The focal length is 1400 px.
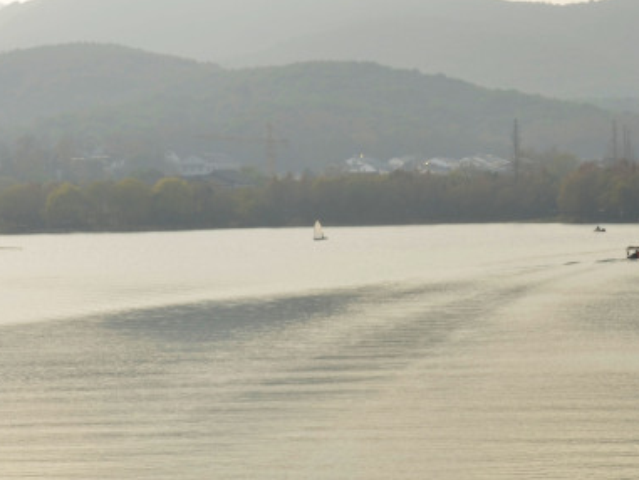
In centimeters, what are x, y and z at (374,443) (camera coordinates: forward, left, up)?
(3282, -131, -477)

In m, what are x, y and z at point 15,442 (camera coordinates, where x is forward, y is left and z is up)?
(34.31, 7.35, -4.90)

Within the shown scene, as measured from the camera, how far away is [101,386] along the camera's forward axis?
4521 cm

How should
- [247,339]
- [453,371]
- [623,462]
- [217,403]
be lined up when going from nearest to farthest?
[623,462] → [217,403] → [453,371] → [247,339]

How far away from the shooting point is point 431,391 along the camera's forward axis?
42.4 metres

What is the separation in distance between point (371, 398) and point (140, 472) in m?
12.3

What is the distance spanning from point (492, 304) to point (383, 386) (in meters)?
34.4

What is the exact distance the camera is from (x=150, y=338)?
61.6 m

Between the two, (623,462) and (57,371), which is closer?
(623,462)

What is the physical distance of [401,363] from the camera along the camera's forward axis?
5050 cm

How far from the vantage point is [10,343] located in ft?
198

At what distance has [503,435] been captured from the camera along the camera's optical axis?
111ft

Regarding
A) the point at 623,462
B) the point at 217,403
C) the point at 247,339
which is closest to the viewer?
the point at 623,462

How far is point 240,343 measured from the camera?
58.4 m

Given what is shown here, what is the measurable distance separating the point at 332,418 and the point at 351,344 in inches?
779

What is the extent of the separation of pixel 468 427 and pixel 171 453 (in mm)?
7738

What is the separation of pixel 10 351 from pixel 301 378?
15705 millimetres

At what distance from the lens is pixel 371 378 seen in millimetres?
46068

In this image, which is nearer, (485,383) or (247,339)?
(485,383)

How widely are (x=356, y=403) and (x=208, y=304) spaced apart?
132 ft

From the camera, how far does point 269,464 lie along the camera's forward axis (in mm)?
30513

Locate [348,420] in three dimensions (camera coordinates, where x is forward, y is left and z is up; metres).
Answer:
(36.81, -0.76, -4.73)
